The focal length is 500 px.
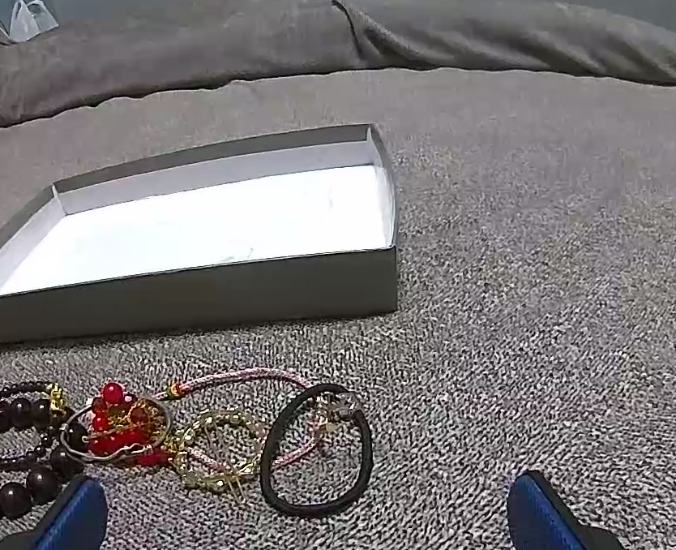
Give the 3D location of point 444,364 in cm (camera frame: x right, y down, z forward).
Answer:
(4.5, 3.7, 20.6)

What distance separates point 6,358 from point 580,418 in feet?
1.00

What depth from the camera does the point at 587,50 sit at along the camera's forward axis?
0.66 meters

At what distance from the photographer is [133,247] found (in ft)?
1.11

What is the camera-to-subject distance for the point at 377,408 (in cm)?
19.0

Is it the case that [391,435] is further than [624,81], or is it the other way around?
[624,81]

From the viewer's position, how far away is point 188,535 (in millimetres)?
145

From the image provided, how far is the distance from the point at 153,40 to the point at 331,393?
82.8cm

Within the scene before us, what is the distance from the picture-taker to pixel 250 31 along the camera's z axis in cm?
74.6

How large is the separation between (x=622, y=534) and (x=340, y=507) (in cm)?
9.6

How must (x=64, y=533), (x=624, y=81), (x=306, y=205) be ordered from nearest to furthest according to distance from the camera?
(x=64, y=533) → (x=306, y=205) → (x=624, y=81)

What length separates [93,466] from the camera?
179 mm

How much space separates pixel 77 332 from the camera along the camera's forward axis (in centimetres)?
25.1

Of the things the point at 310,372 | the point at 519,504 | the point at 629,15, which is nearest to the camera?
the point at 519,504

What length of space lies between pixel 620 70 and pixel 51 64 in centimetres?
102.7

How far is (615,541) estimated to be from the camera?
7.4 centimetres

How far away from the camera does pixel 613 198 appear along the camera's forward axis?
32.7 cm

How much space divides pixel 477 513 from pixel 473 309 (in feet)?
0.37

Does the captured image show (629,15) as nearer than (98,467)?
No

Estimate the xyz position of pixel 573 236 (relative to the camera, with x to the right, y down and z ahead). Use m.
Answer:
(0.146, -0.027, 0.286)

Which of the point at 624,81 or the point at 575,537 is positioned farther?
the point at 624,81

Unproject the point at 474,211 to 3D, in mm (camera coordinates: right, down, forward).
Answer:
(90, -43, 322)

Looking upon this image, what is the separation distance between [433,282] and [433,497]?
0.13m
